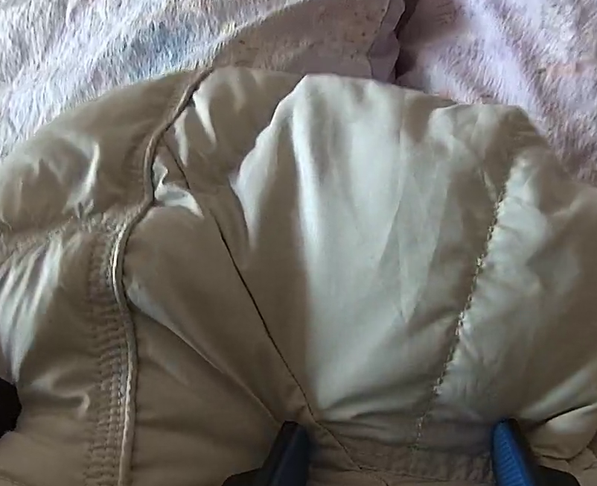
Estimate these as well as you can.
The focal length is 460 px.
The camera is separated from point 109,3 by 29.4 cm.
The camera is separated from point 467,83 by 22.1 cm.
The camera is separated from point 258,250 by 12.4 cm.
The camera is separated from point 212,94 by 15.4 cm.
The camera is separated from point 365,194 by 11.5 cm.
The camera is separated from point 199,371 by 11.6 cm.
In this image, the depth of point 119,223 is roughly 13.0 cm.
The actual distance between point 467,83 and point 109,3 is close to 26.5 cm.
